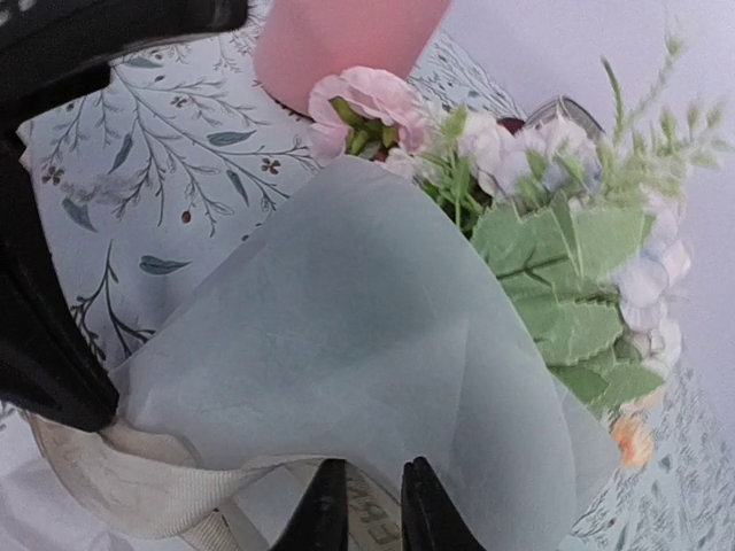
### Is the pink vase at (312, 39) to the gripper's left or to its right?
Left

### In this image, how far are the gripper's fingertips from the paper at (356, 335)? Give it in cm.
4.0 cm

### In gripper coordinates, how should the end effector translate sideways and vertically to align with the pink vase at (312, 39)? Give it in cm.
3.7 cm to the left and 13.0 cm up

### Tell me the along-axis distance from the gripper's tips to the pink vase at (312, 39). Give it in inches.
8.0 in

